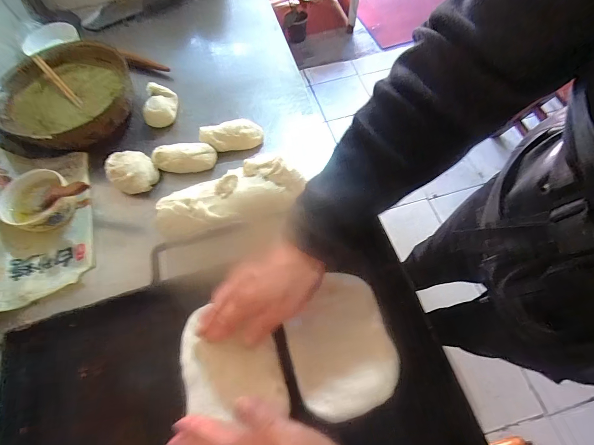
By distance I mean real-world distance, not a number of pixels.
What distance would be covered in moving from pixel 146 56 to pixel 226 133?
0.56 meters

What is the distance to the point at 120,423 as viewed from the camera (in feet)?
1.35

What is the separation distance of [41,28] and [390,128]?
3.126ft

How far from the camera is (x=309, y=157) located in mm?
1916

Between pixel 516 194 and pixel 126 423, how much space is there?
582 mm

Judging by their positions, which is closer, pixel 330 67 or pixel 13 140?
pixel 13 140

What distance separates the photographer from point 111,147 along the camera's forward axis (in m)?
0.67

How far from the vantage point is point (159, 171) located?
0.55 m

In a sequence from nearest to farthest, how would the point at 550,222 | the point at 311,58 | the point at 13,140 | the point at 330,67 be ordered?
the point at 550,222 < the point at 13,140 < the point at 330,67 < the point at 311,58

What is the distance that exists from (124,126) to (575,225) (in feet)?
2.46

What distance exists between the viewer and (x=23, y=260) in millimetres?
505

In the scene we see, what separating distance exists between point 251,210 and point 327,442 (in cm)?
33.4

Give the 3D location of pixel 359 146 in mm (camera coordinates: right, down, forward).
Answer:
(62, -75, 296)

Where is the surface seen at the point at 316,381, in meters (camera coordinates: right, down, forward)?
(0.022, 0.180, 0.340)

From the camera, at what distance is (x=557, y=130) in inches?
13.87

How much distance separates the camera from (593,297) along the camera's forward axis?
269mm

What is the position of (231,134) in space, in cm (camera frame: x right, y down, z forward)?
(-12.3, -16.5, 56.4)

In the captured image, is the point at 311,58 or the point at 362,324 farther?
the point at 311,58

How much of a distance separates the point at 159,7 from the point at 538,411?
5.753 feet

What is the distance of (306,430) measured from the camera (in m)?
0.26

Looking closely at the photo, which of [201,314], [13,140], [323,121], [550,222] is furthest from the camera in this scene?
[323,121]

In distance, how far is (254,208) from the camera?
500mm

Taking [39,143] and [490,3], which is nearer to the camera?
[490,3]
